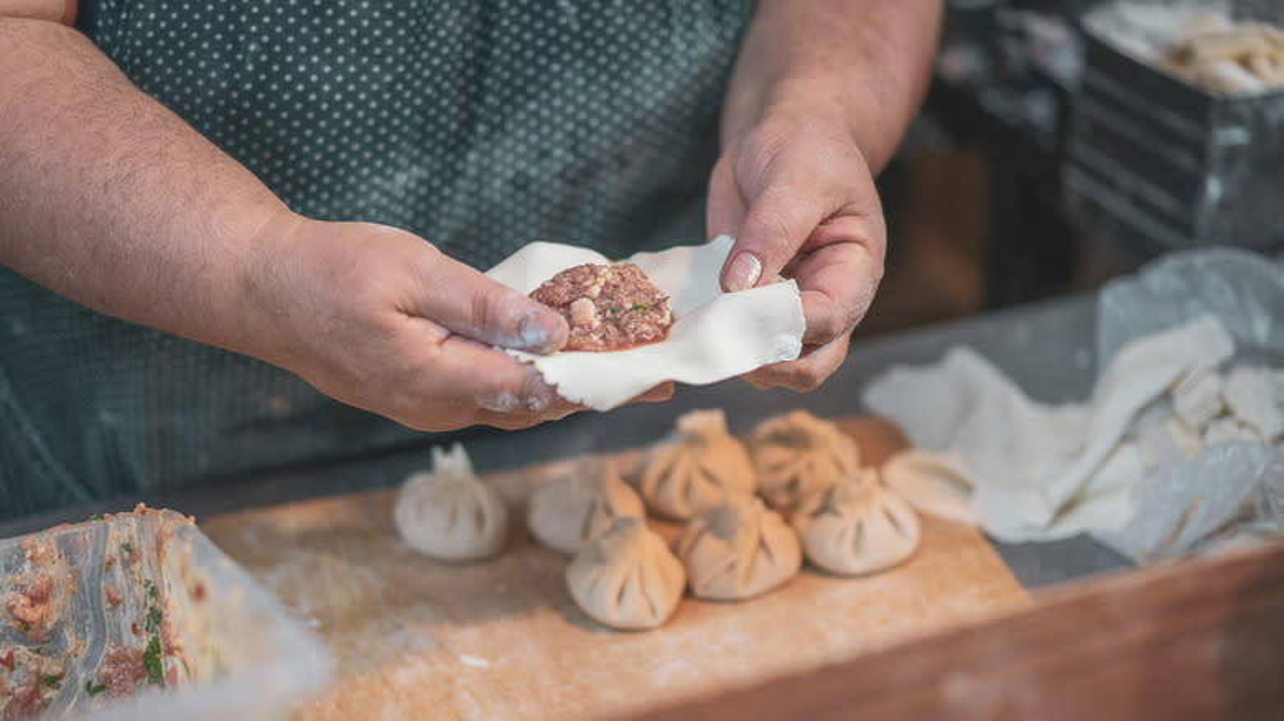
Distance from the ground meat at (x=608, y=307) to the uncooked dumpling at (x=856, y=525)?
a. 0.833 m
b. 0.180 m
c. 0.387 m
b
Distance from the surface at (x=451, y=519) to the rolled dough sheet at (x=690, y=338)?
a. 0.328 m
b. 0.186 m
b
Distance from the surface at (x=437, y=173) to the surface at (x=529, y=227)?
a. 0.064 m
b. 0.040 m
a
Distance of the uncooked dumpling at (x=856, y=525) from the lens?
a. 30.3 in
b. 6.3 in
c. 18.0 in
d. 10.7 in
a
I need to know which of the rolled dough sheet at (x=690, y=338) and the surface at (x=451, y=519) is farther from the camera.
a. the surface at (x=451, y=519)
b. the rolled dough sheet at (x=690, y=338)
a
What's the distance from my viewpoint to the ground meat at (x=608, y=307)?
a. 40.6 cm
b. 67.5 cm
b
